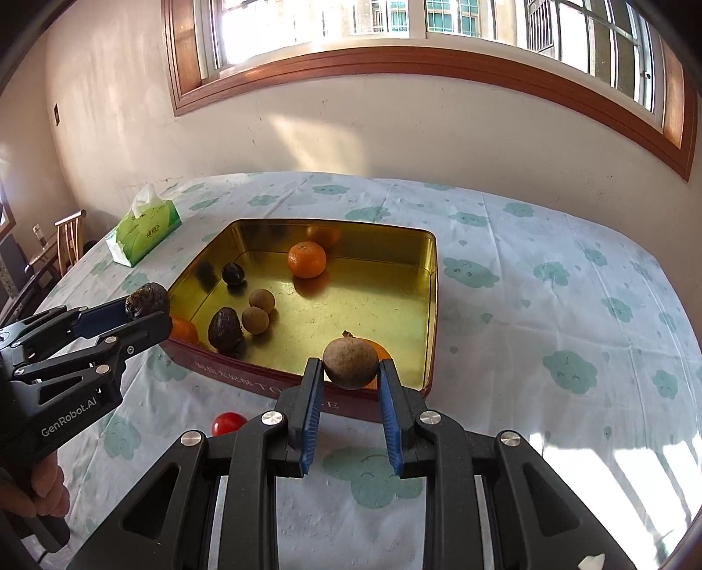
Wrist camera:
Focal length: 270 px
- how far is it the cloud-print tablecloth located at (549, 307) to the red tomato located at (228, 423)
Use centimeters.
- about 32 cm
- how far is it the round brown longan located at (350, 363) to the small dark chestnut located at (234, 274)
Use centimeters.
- about 21 cm
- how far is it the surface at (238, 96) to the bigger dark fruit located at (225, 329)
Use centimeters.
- about 70 cm
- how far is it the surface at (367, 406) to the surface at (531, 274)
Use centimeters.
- about 26 cm
